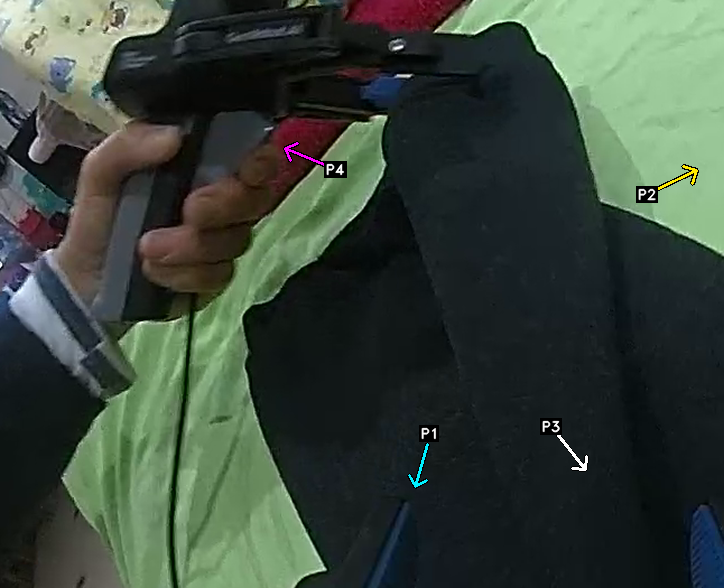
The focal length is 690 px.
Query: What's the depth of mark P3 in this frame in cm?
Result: 14.5
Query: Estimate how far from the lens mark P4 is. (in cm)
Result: 52.5
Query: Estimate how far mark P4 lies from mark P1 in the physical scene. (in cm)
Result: 35.5
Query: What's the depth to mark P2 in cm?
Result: 21.4
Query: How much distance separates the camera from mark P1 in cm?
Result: 22.6
